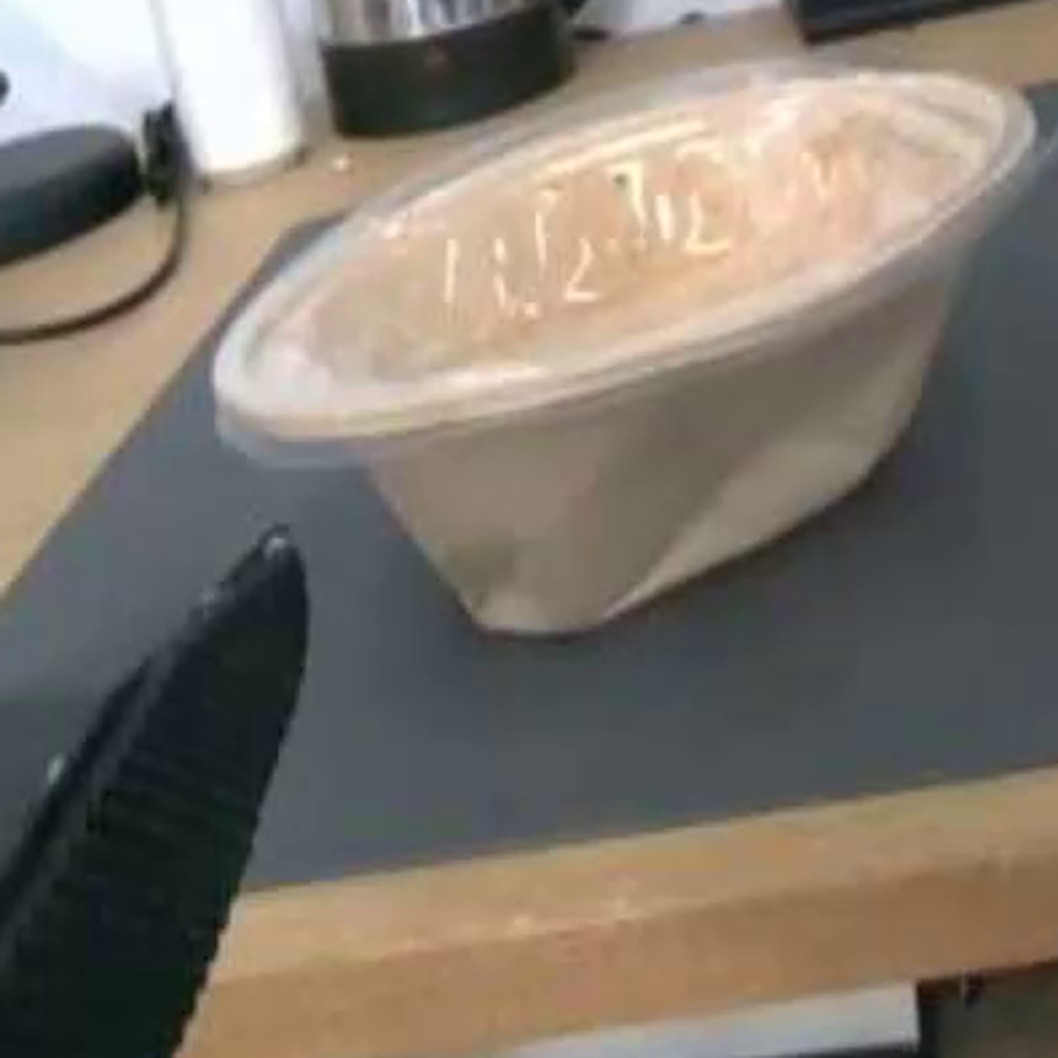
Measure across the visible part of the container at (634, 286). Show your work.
Real size ≈ 12.9 cm
Endpoints: (552, 122), (763, 543)
Size in the image = √((763 - 552)² + (543 - 122)²) = 471 px
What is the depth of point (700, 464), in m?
0.29
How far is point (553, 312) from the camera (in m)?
0.36
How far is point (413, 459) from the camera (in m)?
0.26
